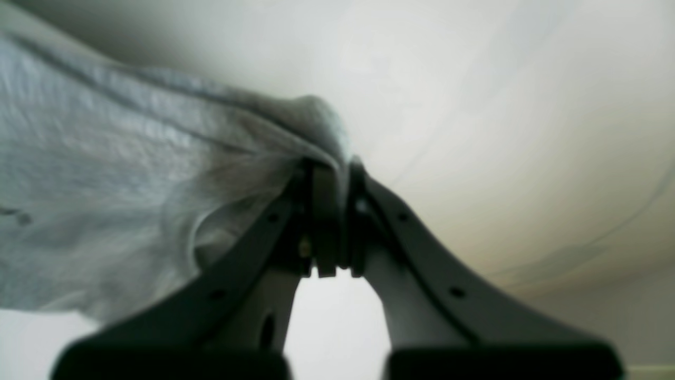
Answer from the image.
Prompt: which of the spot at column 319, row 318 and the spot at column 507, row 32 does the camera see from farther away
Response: The spot at column 319, row 318

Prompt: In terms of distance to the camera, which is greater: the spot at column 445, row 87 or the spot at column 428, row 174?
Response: The spot at column 428, row 174

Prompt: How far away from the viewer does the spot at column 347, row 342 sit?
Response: Roughly 18.7 inches

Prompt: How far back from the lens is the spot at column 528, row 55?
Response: Roughly 9.0 inches

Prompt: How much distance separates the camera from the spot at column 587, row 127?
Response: Roughly 10.7 inches

